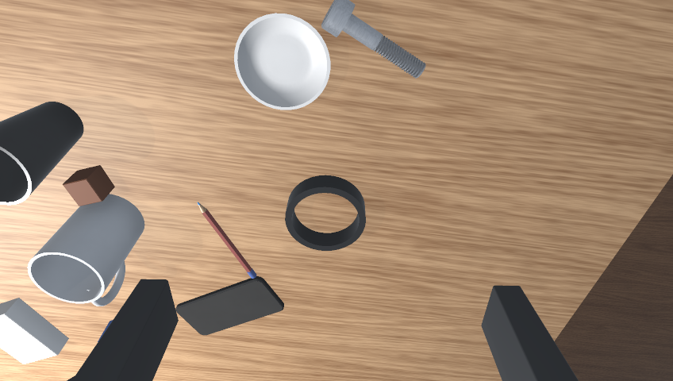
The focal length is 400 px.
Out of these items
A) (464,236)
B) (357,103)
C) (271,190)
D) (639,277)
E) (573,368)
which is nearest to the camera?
(357,103)

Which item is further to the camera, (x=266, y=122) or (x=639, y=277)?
(x=639, y=277)

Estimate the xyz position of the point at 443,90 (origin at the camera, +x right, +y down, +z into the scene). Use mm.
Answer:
(104, -98, 391)

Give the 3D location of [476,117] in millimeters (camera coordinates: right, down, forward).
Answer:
(141, -74, 406)

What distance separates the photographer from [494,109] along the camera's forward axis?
402 mm

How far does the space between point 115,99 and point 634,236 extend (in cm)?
173.3

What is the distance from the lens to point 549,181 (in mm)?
447

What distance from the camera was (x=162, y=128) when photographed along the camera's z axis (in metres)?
0.419

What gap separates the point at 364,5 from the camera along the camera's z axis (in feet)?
1.149

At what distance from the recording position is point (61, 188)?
0.463 metres

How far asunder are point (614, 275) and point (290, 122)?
5.612 feet

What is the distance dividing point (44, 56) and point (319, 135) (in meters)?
0.269

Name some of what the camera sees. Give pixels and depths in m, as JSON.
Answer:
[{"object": "pencil", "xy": [227, 241], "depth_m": 0.494}, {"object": "bolt", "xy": [369, 36], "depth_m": 0.343}, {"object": "bowl", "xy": [282, 61], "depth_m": 0.374}, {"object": "mug", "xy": [93, 245], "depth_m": 0.406}, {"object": "block", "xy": [89, 186], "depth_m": 0.425}, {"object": "phone", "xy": [230, 305], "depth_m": 0.560}]

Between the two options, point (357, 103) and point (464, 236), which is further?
point (464, 236)

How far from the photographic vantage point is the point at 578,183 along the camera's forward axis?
449mm

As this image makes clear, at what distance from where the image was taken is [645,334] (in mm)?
1805

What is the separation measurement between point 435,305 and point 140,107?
1.466 feet

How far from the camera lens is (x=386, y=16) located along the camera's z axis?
0.355 m
